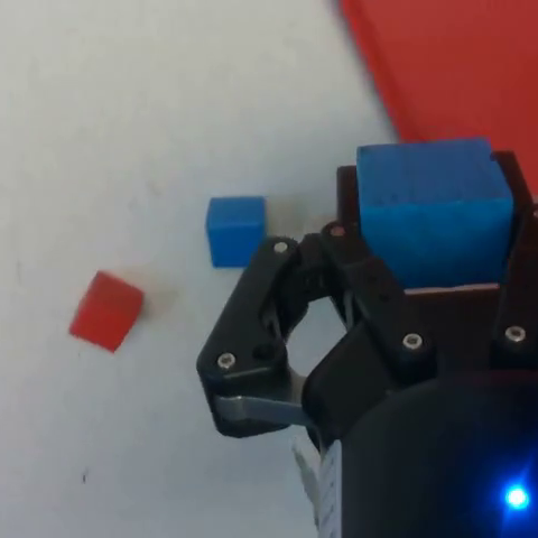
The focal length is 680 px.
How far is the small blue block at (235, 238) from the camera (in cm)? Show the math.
True size ≈ 3.9 cm
Edges: (235, 197), (235, 267)
Size in the image = 267 - 197 = 70 px
Distance = focal length * true size / size in the image = 680 * 3.9 / 70 = 37.9 cm
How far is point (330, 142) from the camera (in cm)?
36.4
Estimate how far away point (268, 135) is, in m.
0.360
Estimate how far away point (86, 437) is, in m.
0.477
